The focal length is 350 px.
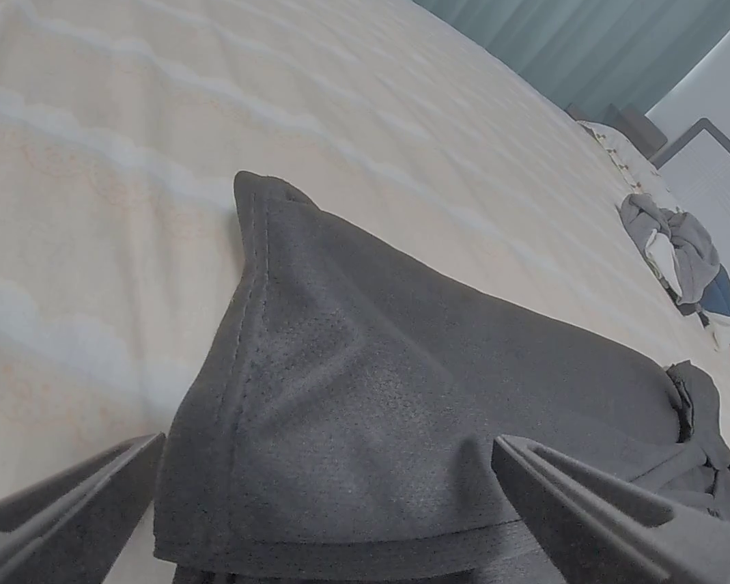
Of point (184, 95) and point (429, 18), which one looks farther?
point (429, 18)

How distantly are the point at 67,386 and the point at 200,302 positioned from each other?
4.7 centimetres

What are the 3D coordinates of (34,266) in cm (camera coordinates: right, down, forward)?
(-9.8, -0.7, 7.9)

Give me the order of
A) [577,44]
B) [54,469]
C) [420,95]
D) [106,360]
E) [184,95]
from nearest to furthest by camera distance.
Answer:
[54,469]
[106,360]
[184,95]
[420,95]
[577,44]

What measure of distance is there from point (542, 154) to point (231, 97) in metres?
0.458

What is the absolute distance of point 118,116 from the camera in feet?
0.396

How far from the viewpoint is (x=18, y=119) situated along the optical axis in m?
0.092

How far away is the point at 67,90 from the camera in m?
0.111

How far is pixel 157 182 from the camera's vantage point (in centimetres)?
11.7

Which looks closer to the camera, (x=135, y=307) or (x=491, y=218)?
(x=135, y=307)

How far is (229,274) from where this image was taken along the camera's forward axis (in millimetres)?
115

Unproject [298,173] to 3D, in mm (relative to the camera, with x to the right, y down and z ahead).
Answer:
(-32, -57, 163)

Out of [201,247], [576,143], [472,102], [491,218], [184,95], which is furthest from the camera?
[576,143]

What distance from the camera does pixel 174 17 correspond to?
0.182 meters

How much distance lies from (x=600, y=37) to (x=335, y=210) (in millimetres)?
1856

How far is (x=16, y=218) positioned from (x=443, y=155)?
26.4cm

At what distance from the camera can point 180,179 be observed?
0.124 metres

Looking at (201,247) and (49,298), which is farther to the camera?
(201,247)

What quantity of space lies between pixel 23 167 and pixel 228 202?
8.0 cm

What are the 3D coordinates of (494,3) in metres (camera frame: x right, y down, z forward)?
(0.552, -1.151, 1.142)

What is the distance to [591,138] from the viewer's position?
3.904 ft

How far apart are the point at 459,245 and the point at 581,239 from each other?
0.773ft

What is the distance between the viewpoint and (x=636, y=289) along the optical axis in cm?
39.9
